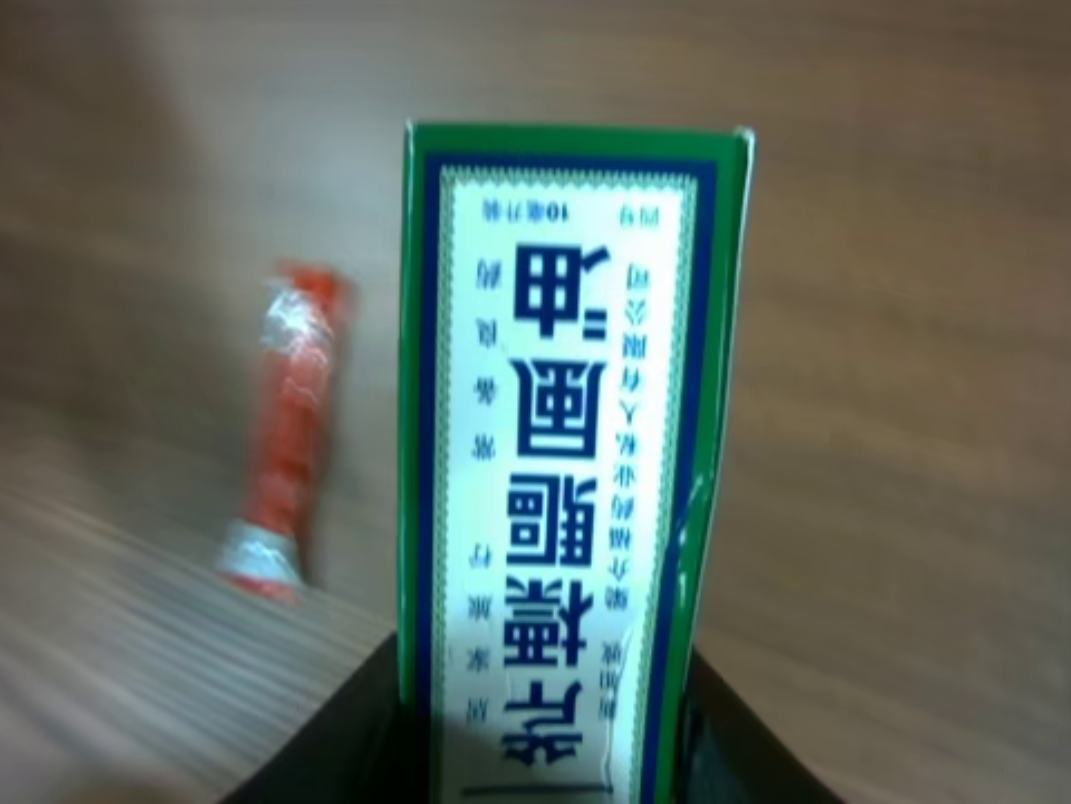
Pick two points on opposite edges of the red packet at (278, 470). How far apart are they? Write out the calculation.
Real size ≈ 15.8 cm
Edge pixels: (258, 591), (314, 266)
Size in pixels = √((314 - 258)² + (591 - 266)²) = 330 px
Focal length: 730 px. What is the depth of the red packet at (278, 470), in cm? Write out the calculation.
Distance = focal length · real size / size in pixels = 730 · 15.8 / 330 = 35.0 cm
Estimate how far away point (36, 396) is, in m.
0.407
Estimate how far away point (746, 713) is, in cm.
6.8
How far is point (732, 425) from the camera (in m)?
0.291
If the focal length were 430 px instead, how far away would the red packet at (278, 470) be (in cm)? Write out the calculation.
Distance = focal length · real size / size in pixels = 430 · 15.8 / 330 = 20.6 cm
